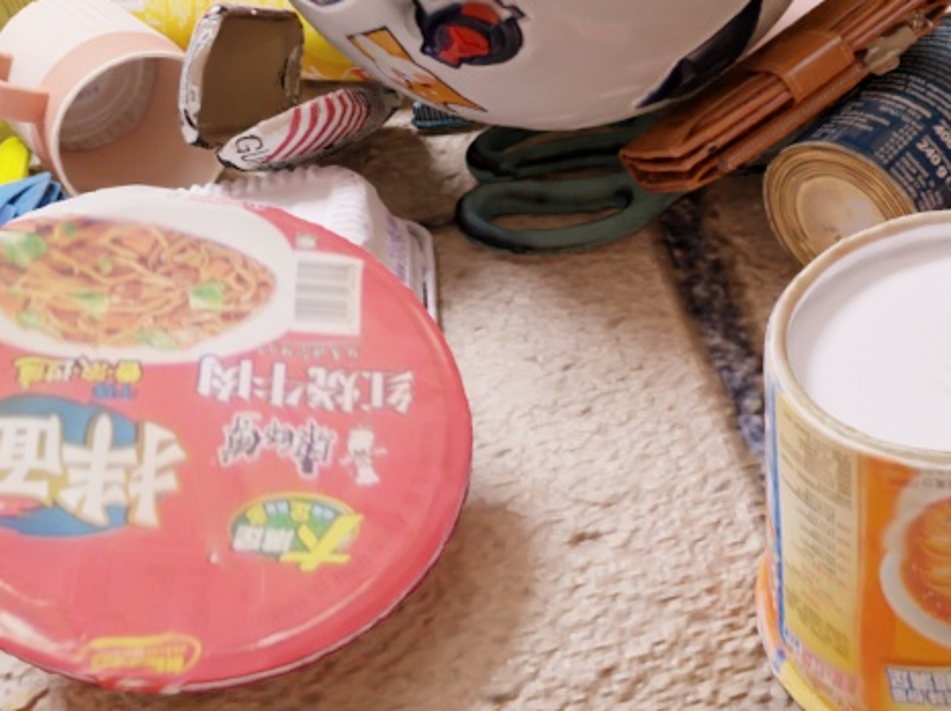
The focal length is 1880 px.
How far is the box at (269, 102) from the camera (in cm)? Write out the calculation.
Edges: (177, 103), (399, 103)
Physical span ~ 9.7 cm
Apparent span = 399 - 177 = 222 px
Distance = focal length * physical span / apparent span = 1880 * 9.7 / 222 = 82.1 cm
